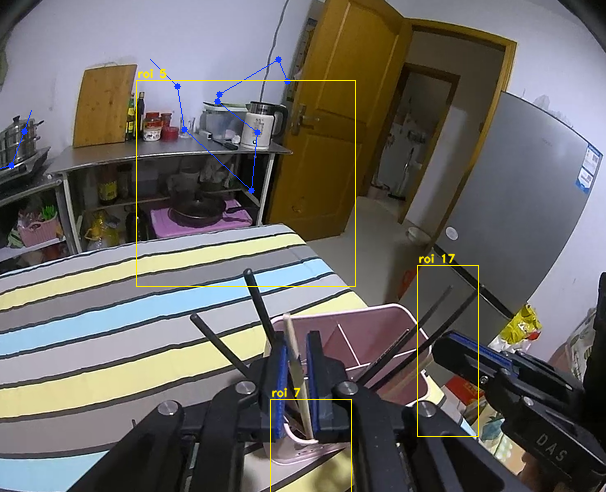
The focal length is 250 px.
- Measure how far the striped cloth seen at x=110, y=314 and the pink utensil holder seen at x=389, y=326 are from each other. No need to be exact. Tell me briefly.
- Roughly 38 cm.
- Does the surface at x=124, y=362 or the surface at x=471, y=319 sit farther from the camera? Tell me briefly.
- The surface at x=471, y=319, it's more distant.
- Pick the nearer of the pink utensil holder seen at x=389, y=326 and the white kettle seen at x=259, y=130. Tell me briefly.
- It looks like the pink utensil holder is nearer.
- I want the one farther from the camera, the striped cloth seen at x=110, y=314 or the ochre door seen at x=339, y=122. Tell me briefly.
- The ochre door is the more distant one.
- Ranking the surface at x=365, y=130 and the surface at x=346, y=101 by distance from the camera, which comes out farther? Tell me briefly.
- The surface at x=365, y=130, I'd say.
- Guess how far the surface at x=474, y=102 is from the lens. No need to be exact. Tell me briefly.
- That's 190 cm.
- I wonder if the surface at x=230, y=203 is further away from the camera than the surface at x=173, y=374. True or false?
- True.
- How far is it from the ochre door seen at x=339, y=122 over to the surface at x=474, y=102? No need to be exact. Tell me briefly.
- Around 181 cm.
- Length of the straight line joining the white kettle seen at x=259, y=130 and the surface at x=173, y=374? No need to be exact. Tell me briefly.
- About 111 cm, straight-line.
